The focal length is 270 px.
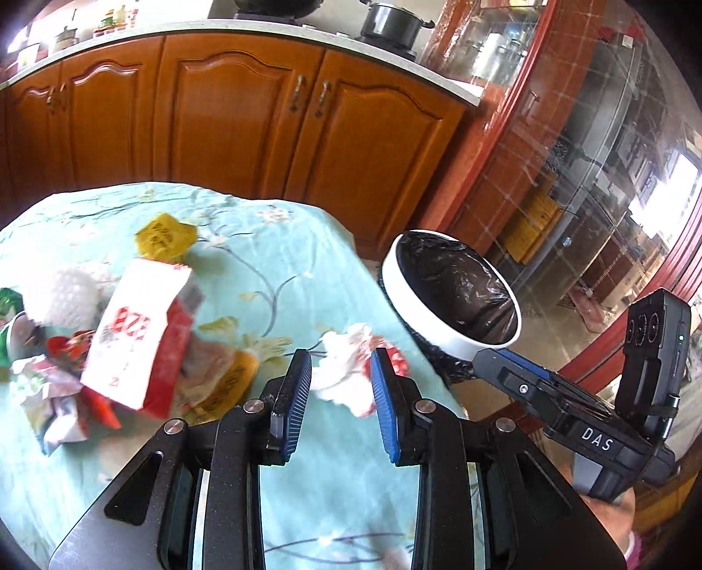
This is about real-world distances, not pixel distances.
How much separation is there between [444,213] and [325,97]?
0.525m

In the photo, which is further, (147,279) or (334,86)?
(334,86)

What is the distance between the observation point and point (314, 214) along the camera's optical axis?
370 mm

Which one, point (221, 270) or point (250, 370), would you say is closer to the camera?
point (250, 370)

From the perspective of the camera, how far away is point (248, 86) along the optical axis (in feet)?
1.806

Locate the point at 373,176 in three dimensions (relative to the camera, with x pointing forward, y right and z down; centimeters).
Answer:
(81.3, 11.4, -36.0)

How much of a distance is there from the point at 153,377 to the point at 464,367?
0.928 ft

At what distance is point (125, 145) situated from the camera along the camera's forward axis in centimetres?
57.4

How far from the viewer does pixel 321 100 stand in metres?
0.611

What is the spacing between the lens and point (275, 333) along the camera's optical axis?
0.225m

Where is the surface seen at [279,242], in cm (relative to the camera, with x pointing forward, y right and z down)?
(30.8, -6.8, -5.4)

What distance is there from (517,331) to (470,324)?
11.2 cm

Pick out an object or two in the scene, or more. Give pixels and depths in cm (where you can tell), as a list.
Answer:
- yellow packet (165,234): 20.7 cm
- white bin (452,338): 24.8 cm
- bench (281,272): 27.7 cm
- wooden cabinets (246,118): 62.0 cm
- white foam net (61,298)

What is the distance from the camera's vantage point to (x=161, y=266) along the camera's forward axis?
0.442 feet

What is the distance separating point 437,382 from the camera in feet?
0.769

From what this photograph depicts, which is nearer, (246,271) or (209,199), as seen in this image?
(246,271)

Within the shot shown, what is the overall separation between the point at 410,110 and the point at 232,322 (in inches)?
30.04

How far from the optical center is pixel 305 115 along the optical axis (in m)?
0.643
